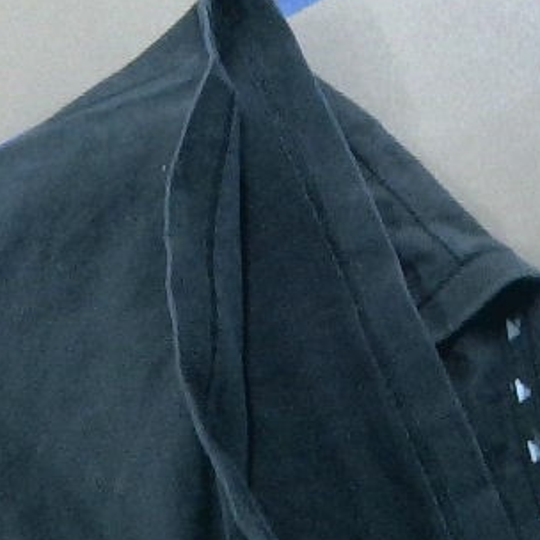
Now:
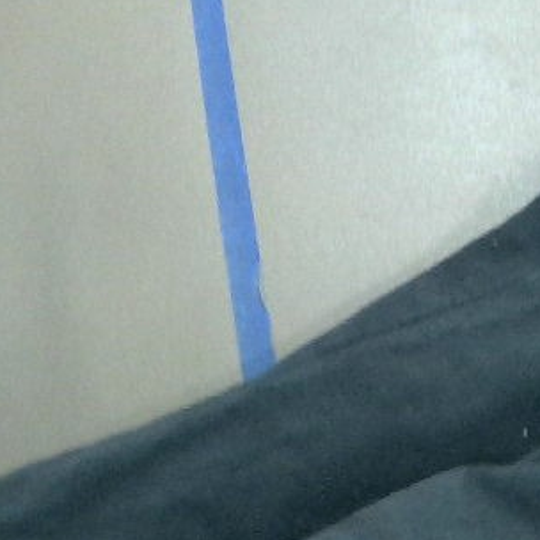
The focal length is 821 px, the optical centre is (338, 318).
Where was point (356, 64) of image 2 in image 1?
out of view
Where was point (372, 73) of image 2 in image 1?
out of view
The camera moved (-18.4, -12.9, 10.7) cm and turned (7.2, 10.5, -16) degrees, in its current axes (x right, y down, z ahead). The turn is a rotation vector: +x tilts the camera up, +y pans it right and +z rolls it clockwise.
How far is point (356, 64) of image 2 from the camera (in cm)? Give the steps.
In image 1: out of view, so can't triangulate
Depth ~ 25.9 cm
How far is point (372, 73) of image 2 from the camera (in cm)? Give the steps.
In image 1: out of view, so can't triangulate
Depth ~ 25.8 cm
